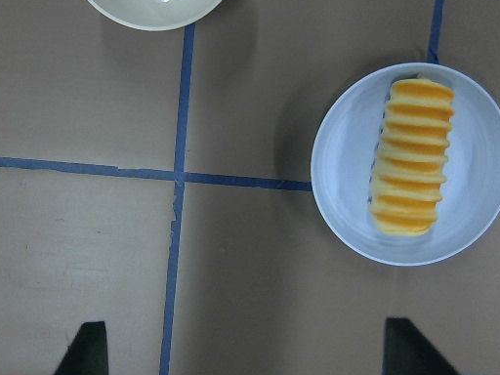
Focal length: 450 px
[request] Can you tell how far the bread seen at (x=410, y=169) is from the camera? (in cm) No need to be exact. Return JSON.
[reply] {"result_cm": 42}
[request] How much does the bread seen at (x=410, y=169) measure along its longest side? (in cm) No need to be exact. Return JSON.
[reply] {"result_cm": 15}
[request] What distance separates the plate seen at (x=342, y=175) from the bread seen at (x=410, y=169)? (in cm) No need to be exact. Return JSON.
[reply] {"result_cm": 7}
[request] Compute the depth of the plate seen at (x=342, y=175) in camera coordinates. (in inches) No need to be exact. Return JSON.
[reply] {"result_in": 18}
